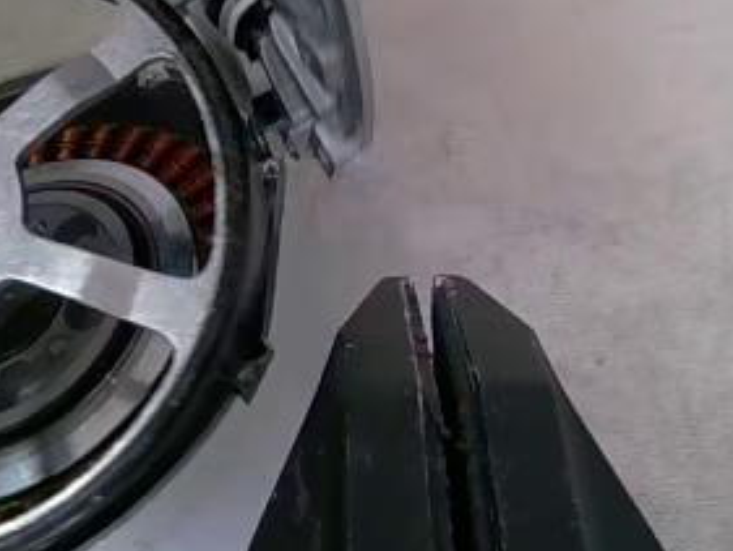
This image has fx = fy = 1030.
I'm checking: the surface at [624, 257] further than 80 mm from the camera?
(A) Yes (B) No
A
Is the surface at [58, 327] located more distant from the camera compared to the surface at [384, 526]?
(A) Yes (B) No
A
camera distance: the surface at [69, 458] less than the surface at [89, 139]?
(A) Yes (B) No
A
Camera-to-surface at [189, 479] range?
(A) 133 mm (B) 228 mm
A
Roughly how far is the surface at [624, 257] from the surface at [189, 479] in the actual scene?
(A) 43 mm (B) 17 mm (C) 27 mm (D) 69 mm
D
